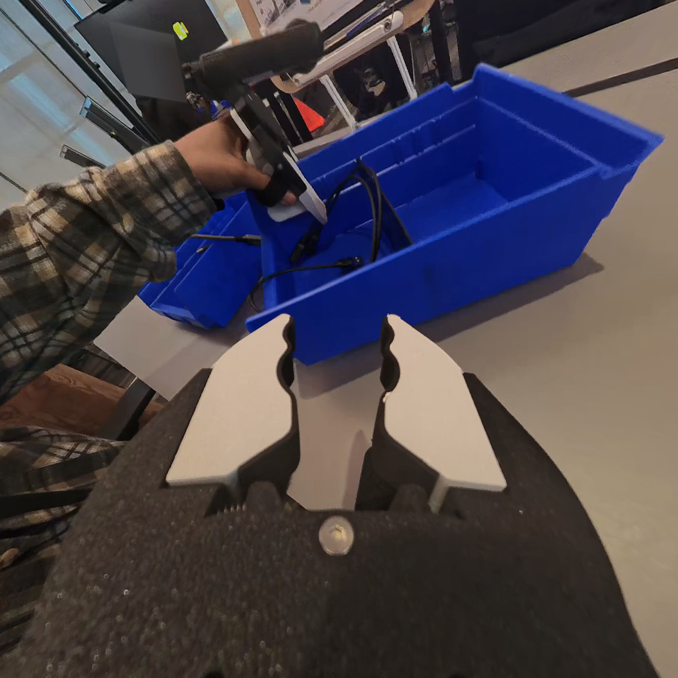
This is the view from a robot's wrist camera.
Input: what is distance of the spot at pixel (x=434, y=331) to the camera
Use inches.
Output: Approximately 11.1 inches.
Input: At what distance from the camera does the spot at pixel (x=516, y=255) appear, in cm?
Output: 21.3 centimetres, roughly.
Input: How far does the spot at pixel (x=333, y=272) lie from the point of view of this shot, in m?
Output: Close to 0.357 metres.
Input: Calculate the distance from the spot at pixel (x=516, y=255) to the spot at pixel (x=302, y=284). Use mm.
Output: approx 233 millimetres
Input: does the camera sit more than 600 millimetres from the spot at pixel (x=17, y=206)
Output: No.
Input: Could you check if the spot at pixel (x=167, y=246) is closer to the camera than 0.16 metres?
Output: No.
